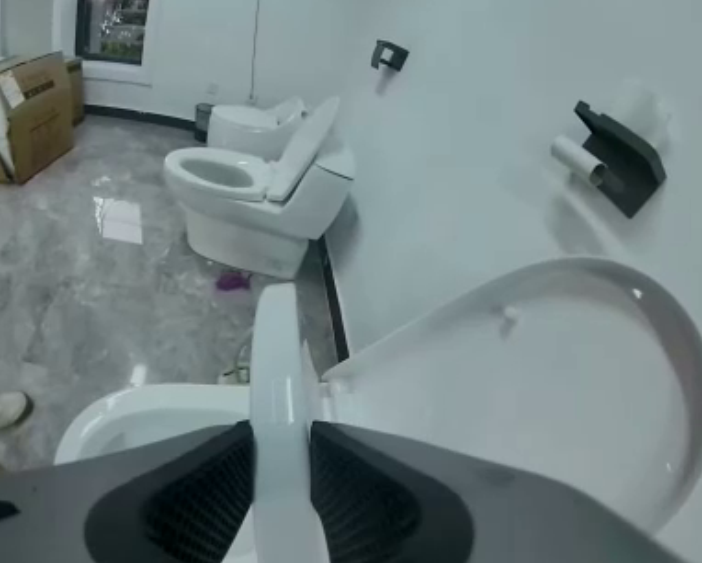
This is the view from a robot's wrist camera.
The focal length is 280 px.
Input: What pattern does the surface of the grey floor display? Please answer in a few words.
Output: Glossy, marble-like veining
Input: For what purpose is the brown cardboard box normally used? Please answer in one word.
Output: Packaging
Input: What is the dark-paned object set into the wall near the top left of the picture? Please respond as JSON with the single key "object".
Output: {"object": "window"}
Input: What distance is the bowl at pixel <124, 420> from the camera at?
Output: I'd estimate 0.357 m.
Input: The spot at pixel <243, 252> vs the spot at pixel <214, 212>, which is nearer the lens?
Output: It's the spot at pixel <214, 212>.
